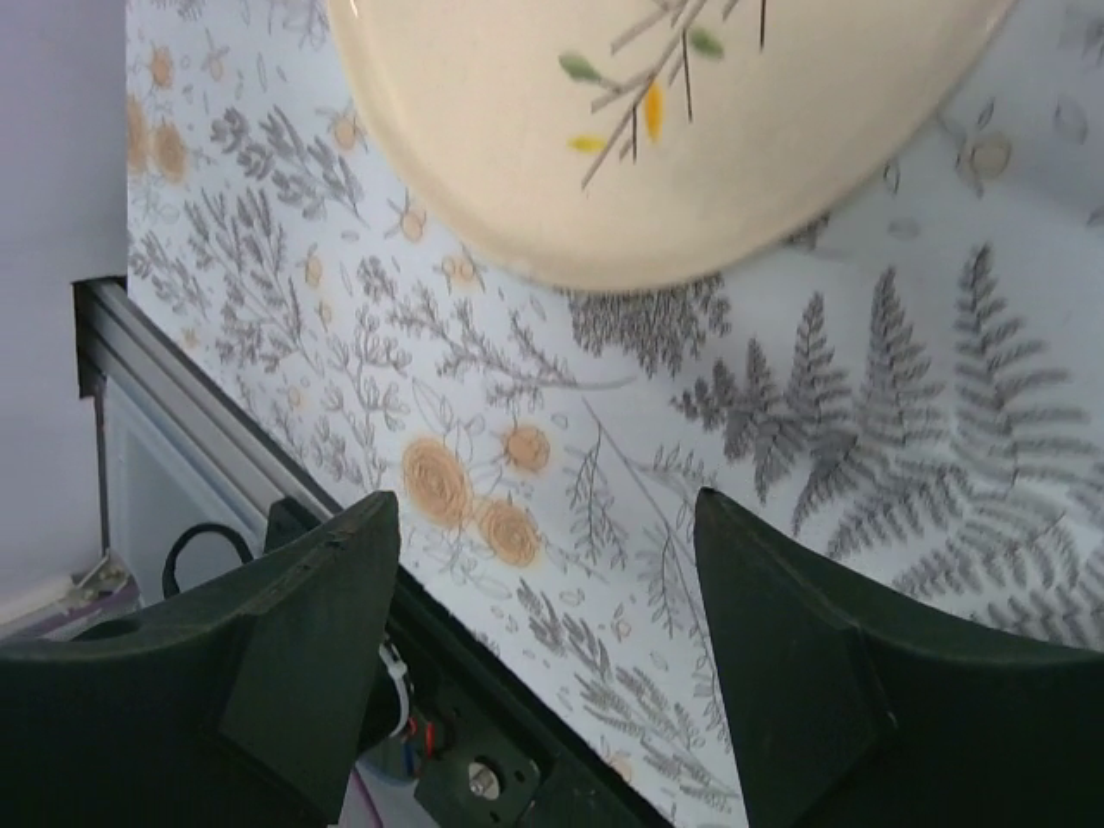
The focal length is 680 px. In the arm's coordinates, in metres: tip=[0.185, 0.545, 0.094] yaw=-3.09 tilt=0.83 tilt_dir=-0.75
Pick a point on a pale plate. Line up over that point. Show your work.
Pale plate: pixel (608, 145)
Going straight down, the gripper lands at: (696, 425)
Gap right in the image ≈ -0.031 m
Gap up in the image ≈ 0.080 m
Image right, in the arm's axes = (cos(yaw), sin(yaw)) = (cos(-3.09), sin(-3.09)) = (-0.999, -0.052)
Image up, in the arm's axes = (-sin(yaw), cos(yaw)) = (0.052, -0.999)
Move = gap right × image right + gap up × image up = -0.031 × (-0.999, -0.052) + 0.080 × (0.052, -0.999) = (0.035, -0.078) m
Goal = tip + move = (0.185, 0.545) + (0.035, -0.078) = (0.220, 0.467) m
Length of the move = √(0.035² + (-0.078)²) = 0.085 m
Already lined up (within 0.02 m)? 0.085 ≥ 0.02, so no
